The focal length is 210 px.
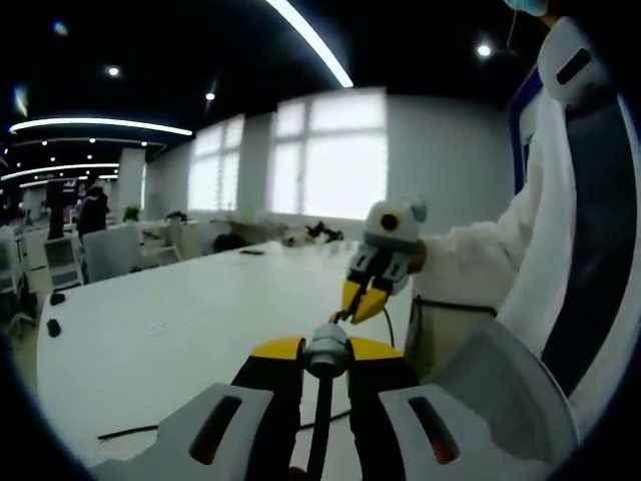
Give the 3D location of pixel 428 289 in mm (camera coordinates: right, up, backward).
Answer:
(184, -82, -336)

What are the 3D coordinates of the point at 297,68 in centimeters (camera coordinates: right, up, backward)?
(-36.5, 247.3, -225.3)

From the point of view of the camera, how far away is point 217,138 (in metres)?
3.171

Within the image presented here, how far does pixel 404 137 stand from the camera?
2106mm

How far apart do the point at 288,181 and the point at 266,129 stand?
37.22 inches

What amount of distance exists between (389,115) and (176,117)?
3936 millimetres

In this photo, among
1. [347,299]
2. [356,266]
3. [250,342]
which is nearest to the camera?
[347,299]

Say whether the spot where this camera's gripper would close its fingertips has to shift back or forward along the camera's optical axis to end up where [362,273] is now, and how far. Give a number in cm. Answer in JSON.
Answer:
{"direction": "forward", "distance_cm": 15.0}

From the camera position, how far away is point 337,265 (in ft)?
4.158

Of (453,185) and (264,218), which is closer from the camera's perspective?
(453,185)

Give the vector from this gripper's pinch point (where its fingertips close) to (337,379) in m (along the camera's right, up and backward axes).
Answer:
(0.024, -0.225, -0.259)

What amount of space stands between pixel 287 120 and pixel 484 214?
110.83 inches

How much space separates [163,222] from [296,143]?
2360 mm

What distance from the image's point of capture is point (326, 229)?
78.14 inches

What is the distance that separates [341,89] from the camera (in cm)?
227.3

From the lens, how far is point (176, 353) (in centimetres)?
36.3

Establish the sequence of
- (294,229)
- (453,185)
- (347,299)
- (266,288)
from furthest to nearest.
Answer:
(453,185), (294,229), (266,288), (347,299)

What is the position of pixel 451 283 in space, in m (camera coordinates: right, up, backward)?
(0.219, -0.069, -0.313)

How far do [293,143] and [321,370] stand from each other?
2951mm

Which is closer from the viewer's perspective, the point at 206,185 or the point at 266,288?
the point at 266,288

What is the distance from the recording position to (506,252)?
0.262 m

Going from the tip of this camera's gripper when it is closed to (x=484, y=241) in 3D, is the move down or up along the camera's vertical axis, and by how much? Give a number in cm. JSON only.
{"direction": "up", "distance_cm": 6.1}

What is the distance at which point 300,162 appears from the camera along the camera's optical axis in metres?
2.658

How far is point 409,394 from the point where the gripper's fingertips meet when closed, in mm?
65

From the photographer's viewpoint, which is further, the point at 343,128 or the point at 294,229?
the point at 343,128

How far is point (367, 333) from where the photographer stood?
21.99 inches

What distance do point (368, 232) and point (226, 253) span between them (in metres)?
1.280
